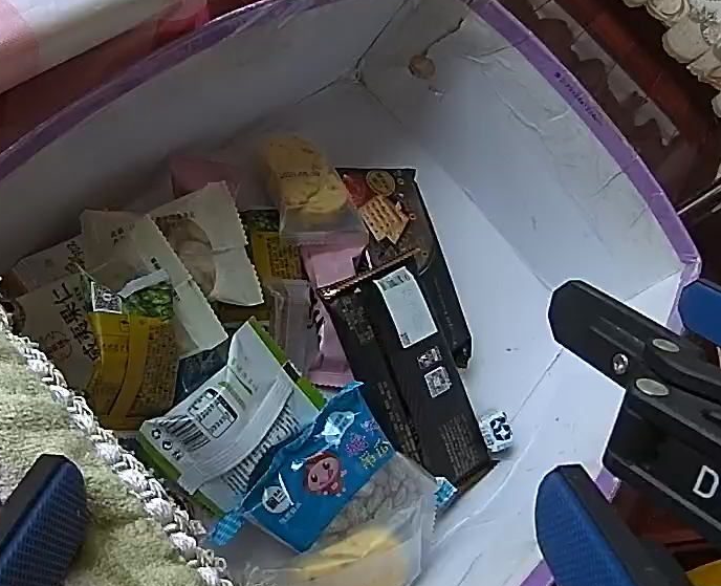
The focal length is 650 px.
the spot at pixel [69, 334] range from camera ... 24.4 centimeters
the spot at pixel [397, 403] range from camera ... 32.3 centimeters
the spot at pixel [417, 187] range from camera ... 39.8 centimeters
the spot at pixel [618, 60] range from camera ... 161.7 centimeters
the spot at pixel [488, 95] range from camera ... 38.5 centimeters
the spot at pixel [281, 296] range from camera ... 31.9 centimeters
